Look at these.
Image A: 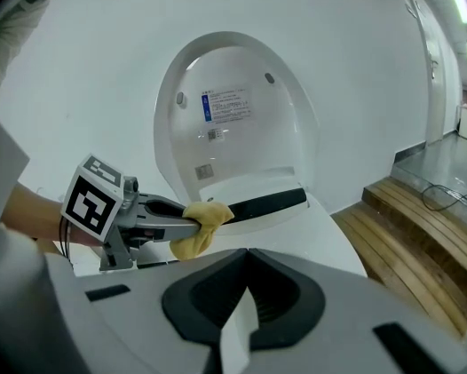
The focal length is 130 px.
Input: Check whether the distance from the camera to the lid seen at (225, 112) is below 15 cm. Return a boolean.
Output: false
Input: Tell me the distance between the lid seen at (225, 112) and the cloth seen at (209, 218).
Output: approx. 29.2 cm
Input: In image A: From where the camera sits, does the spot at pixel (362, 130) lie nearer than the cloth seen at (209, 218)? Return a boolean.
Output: false
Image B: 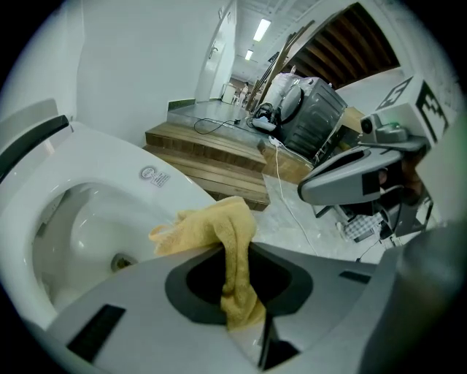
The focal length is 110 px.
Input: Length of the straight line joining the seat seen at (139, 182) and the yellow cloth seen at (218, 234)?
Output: approx. 13.5 cm
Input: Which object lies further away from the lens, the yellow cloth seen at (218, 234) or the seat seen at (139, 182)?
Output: the seat
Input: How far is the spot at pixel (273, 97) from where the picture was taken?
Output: approx. 149.3 cm
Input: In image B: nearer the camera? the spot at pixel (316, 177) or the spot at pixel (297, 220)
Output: the spot at pixel (316, 177)
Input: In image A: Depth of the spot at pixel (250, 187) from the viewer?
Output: approx. 39.4 cm
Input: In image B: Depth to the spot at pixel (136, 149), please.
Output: approx. 15.1 cm
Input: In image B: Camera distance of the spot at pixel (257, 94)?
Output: approx. 237.0 cm
